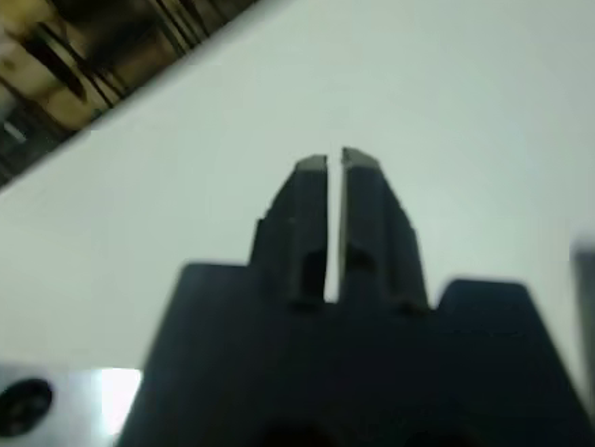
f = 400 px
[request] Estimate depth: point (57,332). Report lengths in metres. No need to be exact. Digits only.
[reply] 0.39
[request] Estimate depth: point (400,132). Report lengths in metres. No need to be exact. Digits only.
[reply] 0.34
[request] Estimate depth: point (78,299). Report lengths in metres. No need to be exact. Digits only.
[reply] 0.40
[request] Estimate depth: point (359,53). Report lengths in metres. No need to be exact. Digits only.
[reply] 0.45
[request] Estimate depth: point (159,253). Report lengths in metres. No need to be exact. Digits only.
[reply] 0.39
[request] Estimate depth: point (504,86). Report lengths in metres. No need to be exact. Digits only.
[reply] 0.32
